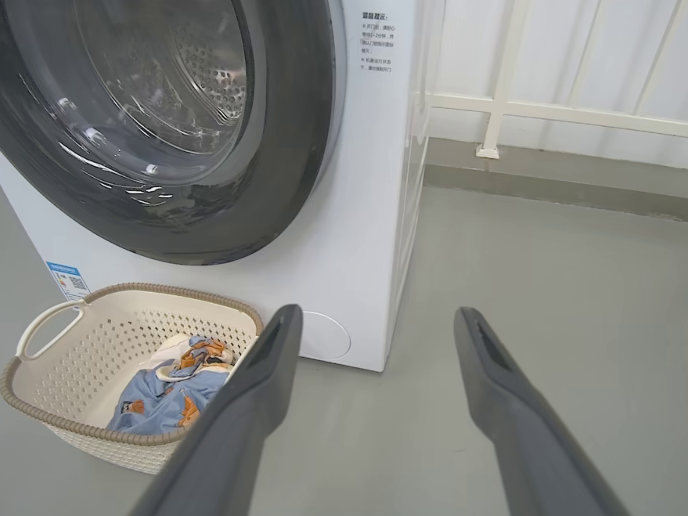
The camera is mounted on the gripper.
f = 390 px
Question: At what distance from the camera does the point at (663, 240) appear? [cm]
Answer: 91.1 cm

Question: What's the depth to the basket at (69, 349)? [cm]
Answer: 54.3 cm

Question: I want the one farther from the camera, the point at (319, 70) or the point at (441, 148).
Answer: The point at (441, 148)

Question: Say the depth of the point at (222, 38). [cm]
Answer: 41.4 cm

